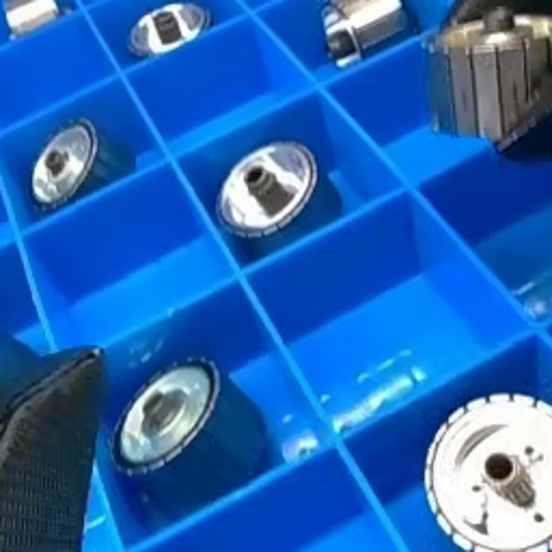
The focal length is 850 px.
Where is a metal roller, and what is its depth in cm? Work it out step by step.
Position in the image: (486, 67)
Opposite edges: (488, 138), (507, 12)
Size in the image = sqrt((507 - 488)^2 + (138 - 12)^2) = 127 px
Real size: about 3.1 cm
Depth = focal length * real size / size in the image = 850 * 3.1 / 127 = 20.7 cm
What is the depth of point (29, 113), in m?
0.333
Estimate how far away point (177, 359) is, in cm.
23.5
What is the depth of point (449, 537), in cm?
20.5
